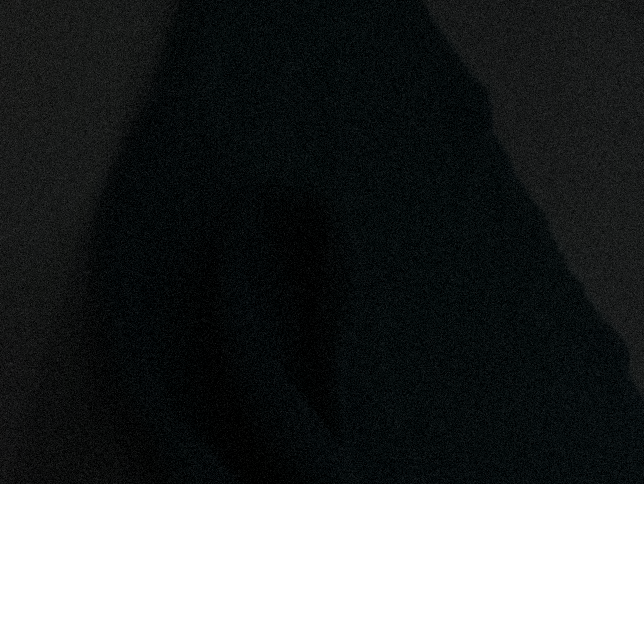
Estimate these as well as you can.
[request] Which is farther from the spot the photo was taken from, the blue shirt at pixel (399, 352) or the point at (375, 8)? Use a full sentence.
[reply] Between the blue shirt at pixel (399, 352) and the point at (375, 8), the greater distance from the camera belongs to the point at (375, 8).
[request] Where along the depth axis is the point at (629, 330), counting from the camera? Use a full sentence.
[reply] The distance from the camera to the point at (629, 330) is 723 mm.
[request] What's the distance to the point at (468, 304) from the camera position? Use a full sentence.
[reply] Seen from the camera, the point at (468, 304) lies at a depth of 482 mm.
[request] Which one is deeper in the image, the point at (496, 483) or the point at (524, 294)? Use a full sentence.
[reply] Comparing the point at (496, 483) and the point at (524, 294), the more distant object is the point at (524, 294).
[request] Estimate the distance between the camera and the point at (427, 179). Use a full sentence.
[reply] In camera coordinates, the point at (427, 179) has a depth of 476 mm.
